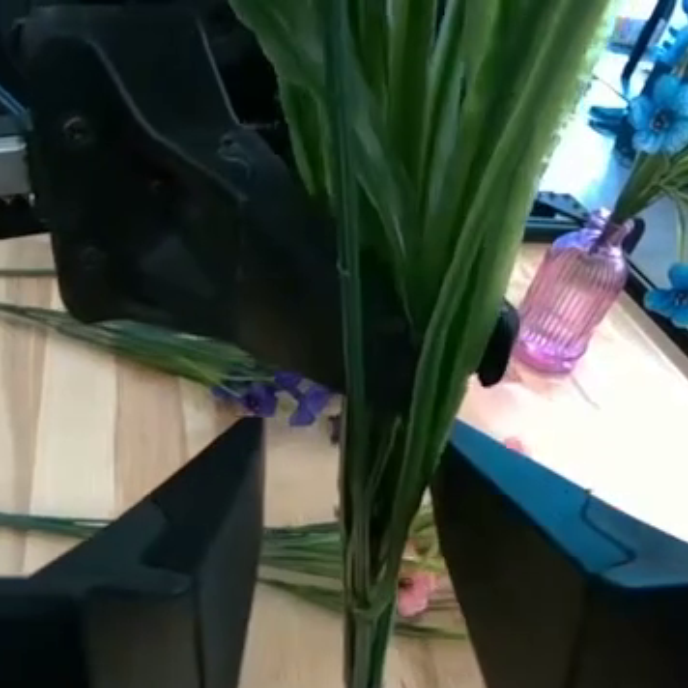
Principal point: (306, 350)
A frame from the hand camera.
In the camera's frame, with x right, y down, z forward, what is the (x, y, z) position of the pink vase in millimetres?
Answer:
(206, -50, 459)
